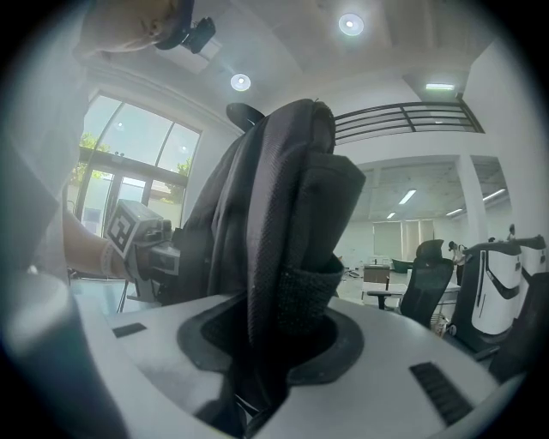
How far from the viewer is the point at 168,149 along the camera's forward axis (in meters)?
2.412

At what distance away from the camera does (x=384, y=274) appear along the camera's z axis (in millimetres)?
2925

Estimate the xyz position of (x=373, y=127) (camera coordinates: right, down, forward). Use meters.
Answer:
(1.798, -1.760, 1.707)

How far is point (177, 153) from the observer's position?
261.4 centimetres

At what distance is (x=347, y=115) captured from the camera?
6.351ft

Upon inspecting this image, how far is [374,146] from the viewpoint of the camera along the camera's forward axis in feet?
4.962

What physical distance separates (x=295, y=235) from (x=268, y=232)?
0.021m

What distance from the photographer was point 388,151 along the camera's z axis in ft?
4.592

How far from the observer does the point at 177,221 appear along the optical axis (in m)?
2.714

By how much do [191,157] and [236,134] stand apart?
5.439 feet

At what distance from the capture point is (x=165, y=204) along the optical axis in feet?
8.179

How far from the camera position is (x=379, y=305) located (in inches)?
34.99

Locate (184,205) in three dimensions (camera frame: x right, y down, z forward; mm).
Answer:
(-2190, -431, 2723)

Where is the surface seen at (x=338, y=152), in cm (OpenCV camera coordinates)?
(102.7, -116.0, 183.7)
